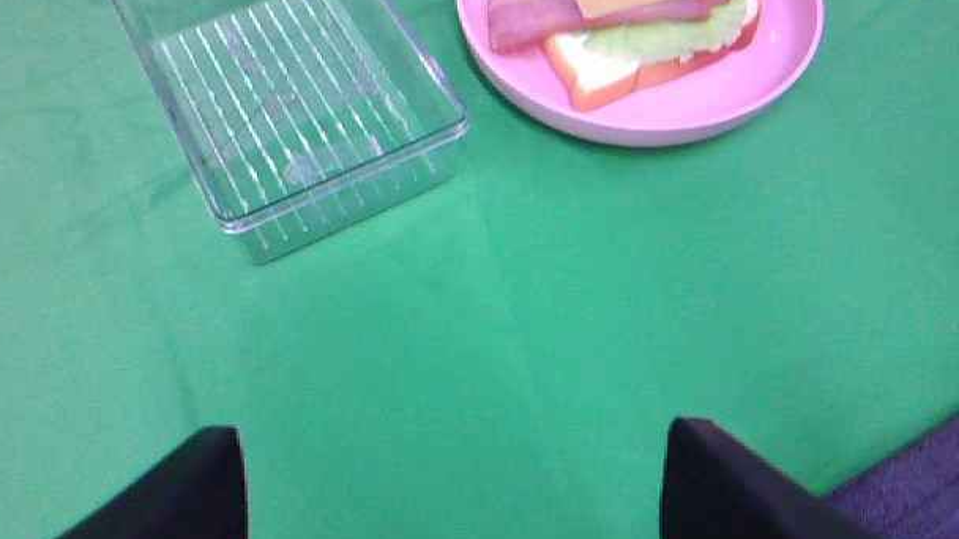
Quick check: fingertips to the orange crust @ (652, 74), along the approach axis, how far?
1. 21.6 centimeters 2. 34.9 centimeters

2

Vertically, in the gripper's view, how far is the orange crust @ (652, 74) from the jaws' center line?
1. 2.1 centimeters down 2. 2.1 centimeters up

2

How far does the orange crust @ (652, 74) sit to either side of the jaws?
1. 11.9 centimeters to the right 2. 11.9 centimeters to the left

1

